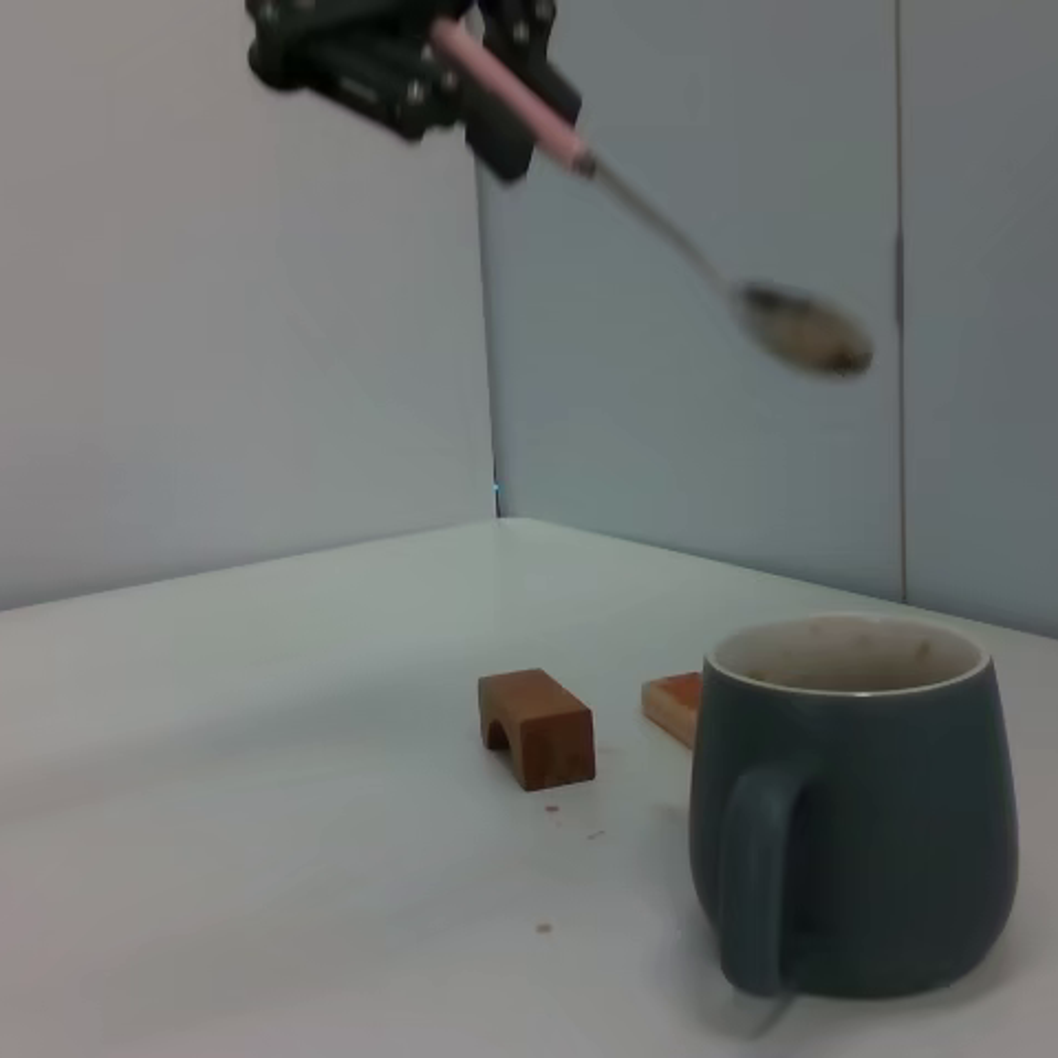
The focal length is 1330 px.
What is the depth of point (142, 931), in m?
0.43
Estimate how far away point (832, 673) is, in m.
0.41
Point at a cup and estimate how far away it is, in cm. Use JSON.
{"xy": [854, 801], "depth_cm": 34.7}
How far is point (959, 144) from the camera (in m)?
0.66
